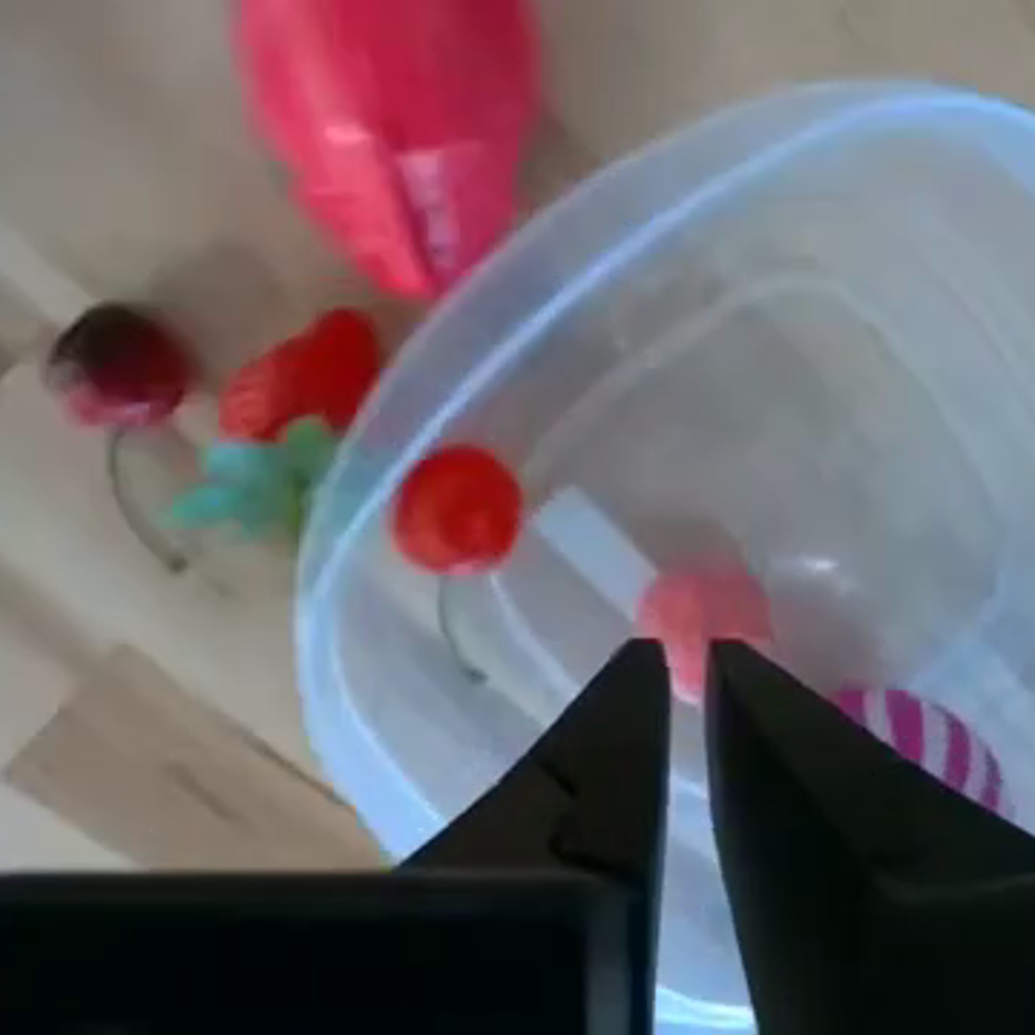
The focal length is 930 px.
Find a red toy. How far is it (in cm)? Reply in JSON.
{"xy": [311, 378], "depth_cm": 15.6}
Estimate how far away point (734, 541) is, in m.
0.19
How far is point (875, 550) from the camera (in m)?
0.20
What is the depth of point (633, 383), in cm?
17.9
